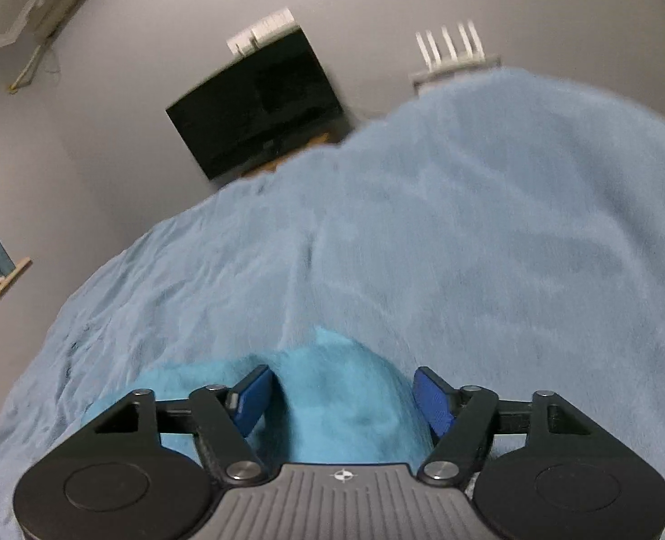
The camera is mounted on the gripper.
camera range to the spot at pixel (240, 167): 1.84 meters.
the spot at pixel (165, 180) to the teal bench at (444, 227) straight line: Not found.
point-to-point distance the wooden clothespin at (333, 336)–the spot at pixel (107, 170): Not in frame.
